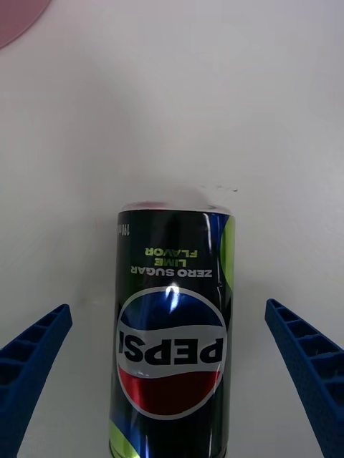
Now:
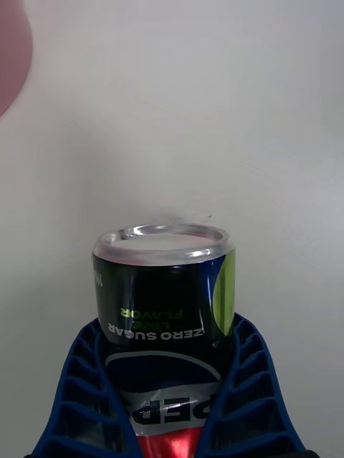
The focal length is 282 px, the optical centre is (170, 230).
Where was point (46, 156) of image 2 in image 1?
[69, 91]
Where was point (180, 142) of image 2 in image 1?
[221, 98]
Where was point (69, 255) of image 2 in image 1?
[82, 206]
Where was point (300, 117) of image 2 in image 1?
out of view
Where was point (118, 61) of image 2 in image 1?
out of view
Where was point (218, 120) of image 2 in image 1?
[267, 79]
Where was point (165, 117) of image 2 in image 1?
[209, 66]
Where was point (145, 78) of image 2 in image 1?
[192, 15]
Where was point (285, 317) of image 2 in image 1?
[301, 306]
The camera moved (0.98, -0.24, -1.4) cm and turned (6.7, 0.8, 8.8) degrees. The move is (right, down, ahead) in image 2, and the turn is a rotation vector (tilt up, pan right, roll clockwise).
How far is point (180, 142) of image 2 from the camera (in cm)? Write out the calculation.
In image 1: (221, 98)
Lens distortion: small
With the camera's turn undone = (221, 98) rotated by (-6.7, -0.8, -8.8) degrees = (197, 131)
Parallax in x = 197 - 180 = 17 px
Pixels from centre = 197 - 170 = 27 px
Depth = (focal length * move right - pixels from centre * move ahead) / parallax = (282 * 0.98 - 27 * (-1.4)) / 17 = (276.36 - (-37.8)) / 17 = 314.16 / 17 = 18.5 cm
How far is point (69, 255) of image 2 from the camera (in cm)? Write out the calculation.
In image 1: (82, 206)
Lens distortion: small
With the camera's turn undone = (82, 206) rotated by (-6.7, -0.8, -8.8) degrees = (78, 253)
Parallax in x = 78 - 69 = 9 px, too small to triangulate
Estimated depth: about 16.2 cm
